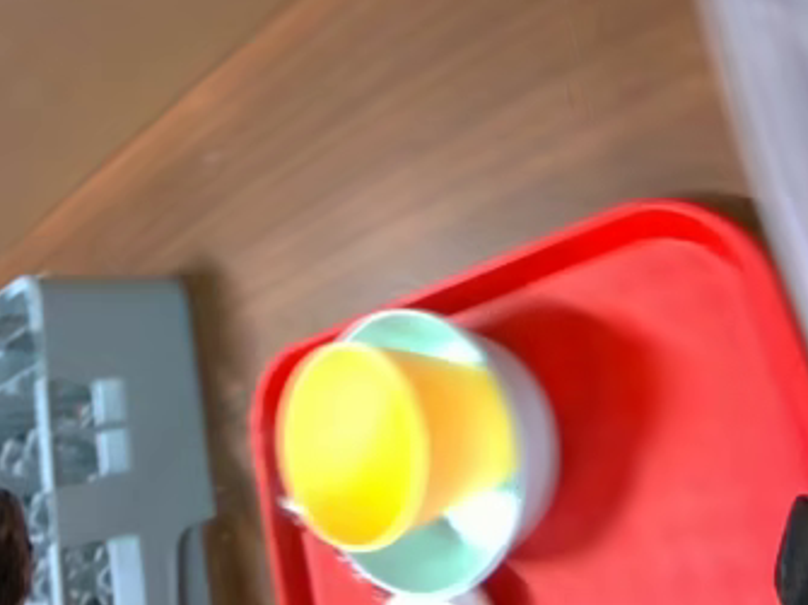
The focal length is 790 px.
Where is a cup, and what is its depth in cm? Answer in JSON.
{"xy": [379, 430], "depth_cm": 32.1}
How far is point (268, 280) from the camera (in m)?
0.48
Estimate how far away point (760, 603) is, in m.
0.28
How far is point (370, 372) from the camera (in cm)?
30.3
